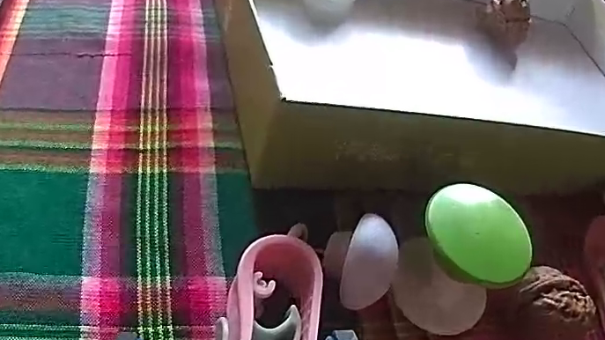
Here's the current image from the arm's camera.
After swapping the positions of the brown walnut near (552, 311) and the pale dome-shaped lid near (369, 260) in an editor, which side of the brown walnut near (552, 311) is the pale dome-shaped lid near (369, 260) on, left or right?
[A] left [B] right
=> [B] right
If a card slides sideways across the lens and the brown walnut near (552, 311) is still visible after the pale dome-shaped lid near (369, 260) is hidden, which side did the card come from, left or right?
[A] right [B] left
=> [B] left
